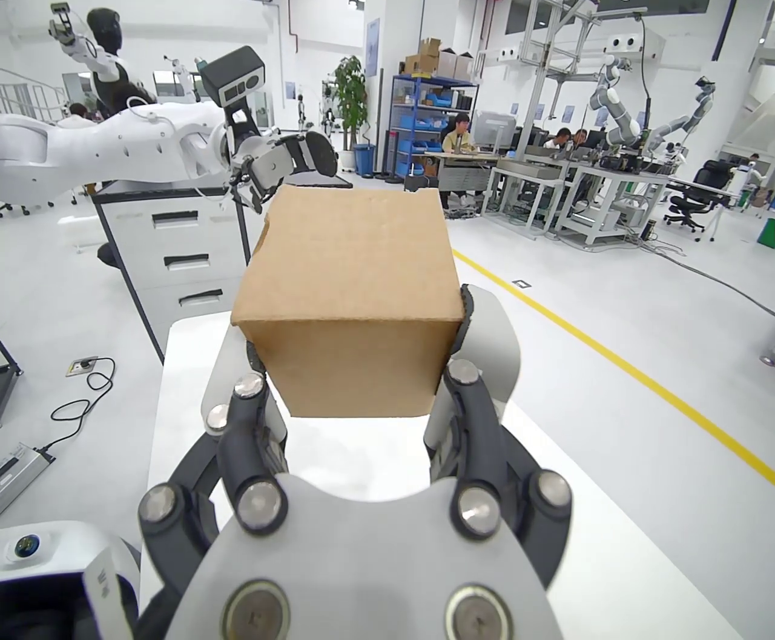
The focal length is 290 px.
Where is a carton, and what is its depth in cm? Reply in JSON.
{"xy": [347, 292], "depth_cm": 10.1}
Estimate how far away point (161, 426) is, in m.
0.461
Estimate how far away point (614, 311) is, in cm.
210.2
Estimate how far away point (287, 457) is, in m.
0.436
